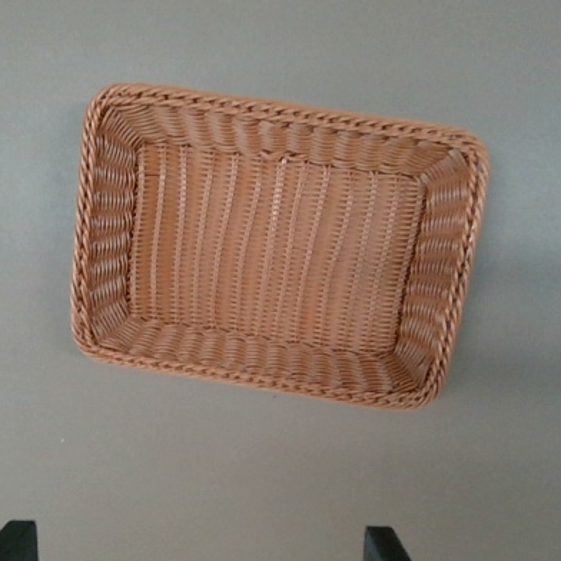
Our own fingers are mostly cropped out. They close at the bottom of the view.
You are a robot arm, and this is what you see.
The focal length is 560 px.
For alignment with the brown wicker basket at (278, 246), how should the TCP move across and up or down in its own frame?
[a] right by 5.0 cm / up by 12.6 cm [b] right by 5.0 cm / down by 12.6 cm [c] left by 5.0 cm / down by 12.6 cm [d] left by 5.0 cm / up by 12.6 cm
[a] right by 5.0 cm / up by 12.6 cm

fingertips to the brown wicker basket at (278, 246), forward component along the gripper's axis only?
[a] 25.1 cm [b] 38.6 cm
[b] 38.6 cm

